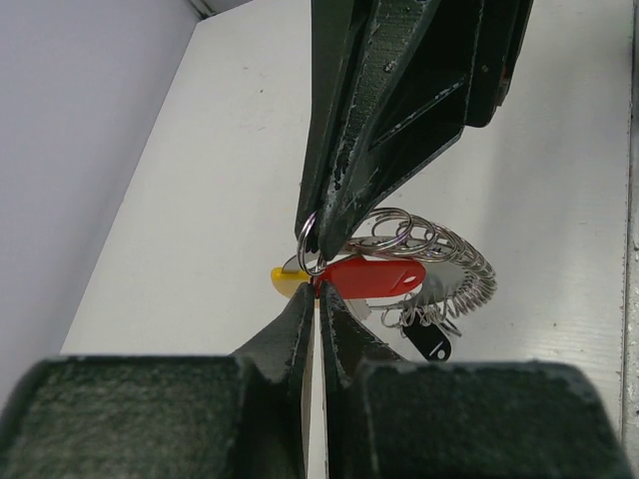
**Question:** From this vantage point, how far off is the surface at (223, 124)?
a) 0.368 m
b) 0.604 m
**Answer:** b

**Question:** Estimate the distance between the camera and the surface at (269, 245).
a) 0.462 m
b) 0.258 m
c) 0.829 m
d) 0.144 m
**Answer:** a

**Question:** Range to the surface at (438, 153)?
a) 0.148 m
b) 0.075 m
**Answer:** a

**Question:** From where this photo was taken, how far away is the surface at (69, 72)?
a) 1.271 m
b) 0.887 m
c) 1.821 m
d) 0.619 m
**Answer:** d

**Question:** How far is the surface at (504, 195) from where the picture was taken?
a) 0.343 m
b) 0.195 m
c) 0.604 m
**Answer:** a

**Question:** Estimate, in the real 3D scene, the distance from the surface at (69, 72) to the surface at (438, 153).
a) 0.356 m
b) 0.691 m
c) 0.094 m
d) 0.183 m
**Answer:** b

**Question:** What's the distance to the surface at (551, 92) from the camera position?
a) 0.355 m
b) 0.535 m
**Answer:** a

